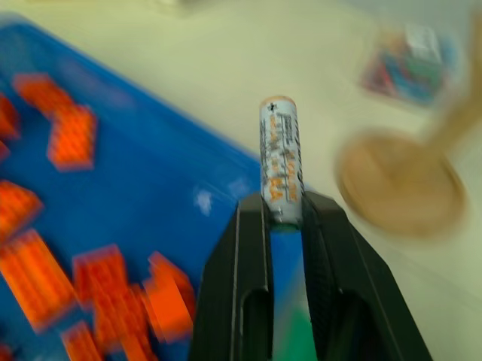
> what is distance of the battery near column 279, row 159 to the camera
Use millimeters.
roughly 101 millimeters
